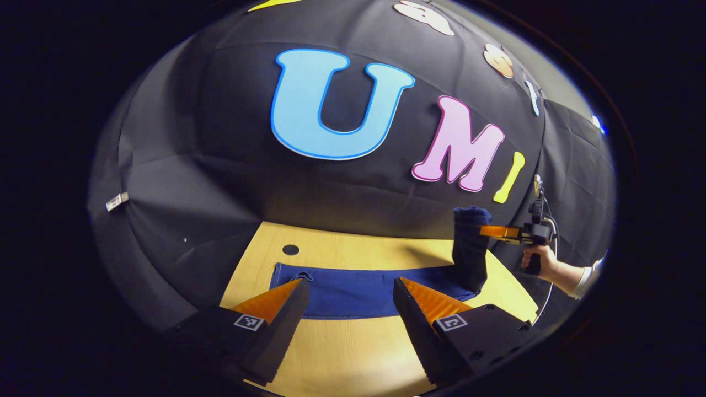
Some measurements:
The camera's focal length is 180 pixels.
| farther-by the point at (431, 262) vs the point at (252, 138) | 25.7 cm |
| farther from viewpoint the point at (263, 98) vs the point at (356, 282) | The point at (356, 282) |
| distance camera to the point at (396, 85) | 30.4 cm |
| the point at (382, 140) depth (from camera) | 38.6 cm |
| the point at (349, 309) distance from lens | 36.3 cm |
